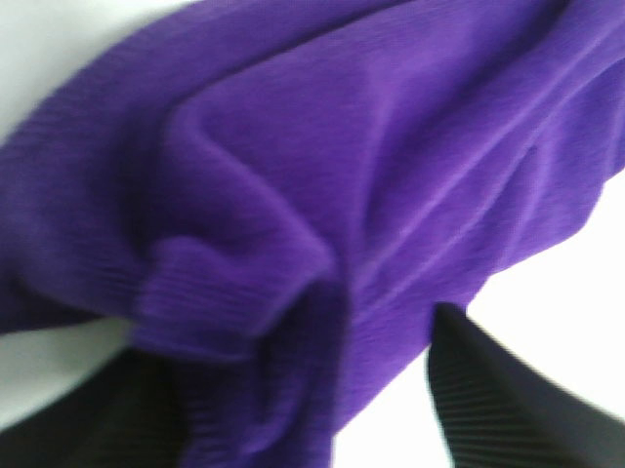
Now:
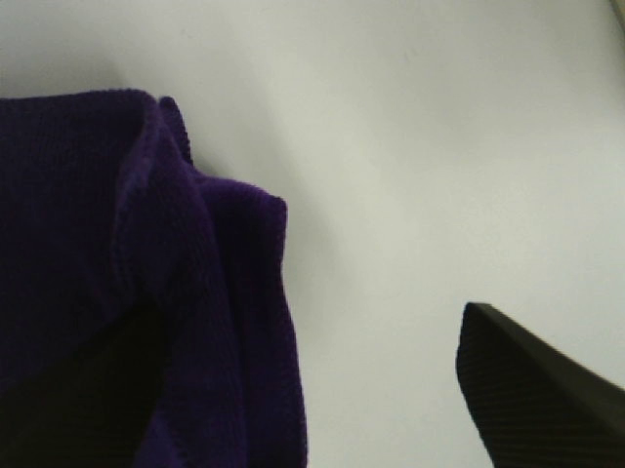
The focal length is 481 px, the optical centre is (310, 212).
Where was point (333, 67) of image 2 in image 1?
out of view
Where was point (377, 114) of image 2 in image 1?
out of view
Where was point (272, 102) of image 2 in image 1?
out of view
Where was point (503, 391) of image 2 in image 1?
on the gripper
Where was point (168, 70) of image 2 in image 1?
out of view
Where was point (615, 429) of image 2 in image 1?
on the gripper
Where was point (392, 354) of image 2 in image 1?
out of view
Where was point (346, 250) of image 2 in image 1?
out of view
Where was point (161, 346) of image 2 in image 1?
on the gripper
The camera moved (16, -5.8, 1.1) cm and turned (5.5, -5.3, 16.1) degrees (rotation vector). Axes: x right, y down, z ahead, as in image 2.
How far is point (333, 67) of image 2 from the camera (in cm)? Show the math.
Same point in image 1: out of view, so can't triangulate
Depth: about 20.3 cm
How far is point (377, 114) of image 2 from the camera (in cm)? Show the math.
Same point in image 1: out of view, so can't triangulate
Depth: about 21.4 cm
